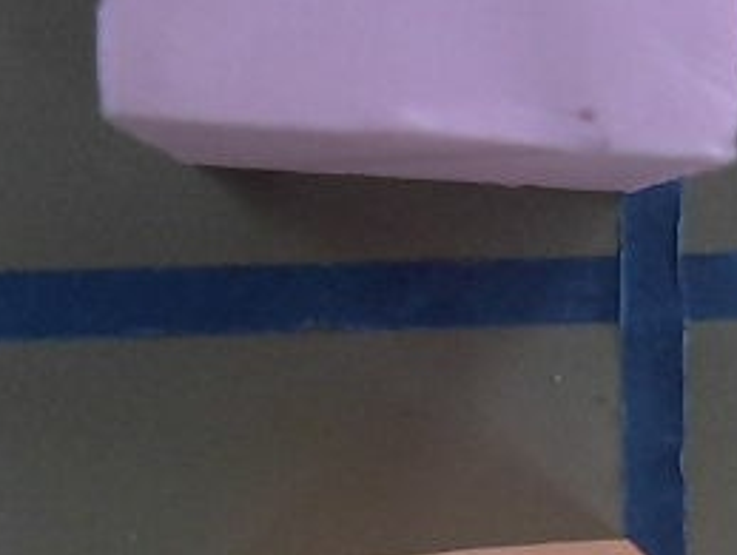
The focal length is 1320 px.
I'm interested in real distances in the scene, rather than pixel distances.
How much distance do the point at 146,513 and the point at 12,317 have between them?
3.3 cm

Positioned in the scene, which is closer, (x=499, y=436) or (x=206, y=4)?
(x=206, y=4)

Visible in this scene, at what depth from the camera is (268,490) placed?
0.629 feet

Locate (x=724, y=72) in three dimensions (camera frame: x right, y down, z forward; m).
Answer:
(0.035, -0.020, 0.132)

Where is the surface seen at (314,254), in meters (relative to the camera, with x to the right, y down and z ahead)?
(-0.008, -0.003, 0.191)

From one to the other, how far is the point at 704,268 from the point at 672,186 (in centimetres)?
1.3

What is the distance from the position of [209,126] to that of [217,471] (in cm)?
7.1

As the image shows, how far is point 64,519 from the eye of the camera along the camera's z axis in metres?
0.192

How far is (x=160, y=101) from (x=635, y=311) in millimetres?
86

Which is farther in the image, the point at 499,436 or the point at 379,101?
the point at 499,436

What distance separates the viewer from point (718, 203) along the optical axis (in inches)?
7.54

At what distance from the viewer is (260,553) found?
19.2 centimetres

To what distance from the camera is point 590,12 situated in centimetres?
13.2

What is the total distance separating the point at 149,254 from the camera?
191 mm

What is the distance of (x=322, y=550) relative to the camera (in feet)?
0.630

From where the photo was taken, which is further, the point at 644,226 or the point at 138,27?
the point at 644,226

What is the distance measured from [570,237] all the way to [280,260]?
4.2 centimetres

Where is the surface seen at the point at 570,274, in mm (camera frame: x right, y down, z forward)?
(29, -1, 191)

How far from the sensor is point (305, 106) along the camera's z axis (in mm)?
132

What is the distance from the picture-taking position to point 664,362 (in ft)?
0.629

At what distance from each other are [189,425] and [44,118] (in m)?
0.047
